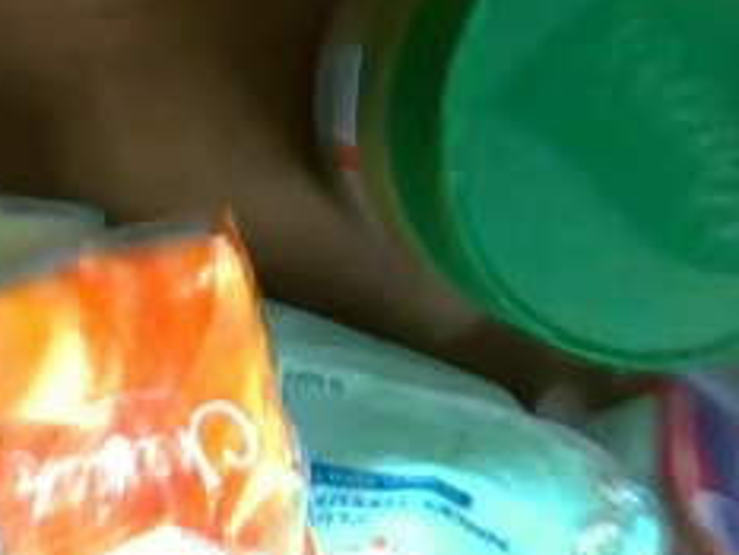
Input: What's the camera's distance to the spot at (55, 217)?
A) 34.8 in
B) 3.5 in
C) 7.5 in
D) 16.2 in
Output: C
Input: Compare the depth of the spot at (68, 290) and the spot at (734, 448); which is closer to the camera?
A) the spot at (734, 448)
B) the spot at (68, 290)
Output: B
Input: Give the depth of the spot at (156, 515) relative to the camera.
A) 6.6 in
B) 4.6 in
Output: A
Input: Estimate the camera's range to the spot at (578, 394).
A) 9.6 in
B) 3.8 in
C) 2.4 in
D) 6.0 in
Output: A
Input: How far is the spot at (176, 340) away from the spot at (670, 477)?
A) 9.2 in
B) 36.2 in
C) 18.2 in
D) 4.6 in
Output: D
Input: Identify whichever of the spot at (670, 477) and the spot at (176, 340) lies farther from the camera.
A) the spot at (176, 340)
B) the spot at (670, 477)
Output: B
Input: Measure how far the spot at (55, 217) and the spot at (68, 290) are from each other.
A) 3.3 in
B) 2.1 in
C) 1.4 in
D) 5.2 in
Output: C
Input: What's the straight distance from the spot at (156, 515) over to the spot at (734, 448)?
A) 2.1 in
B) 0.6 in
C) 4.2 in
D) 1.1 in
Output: C
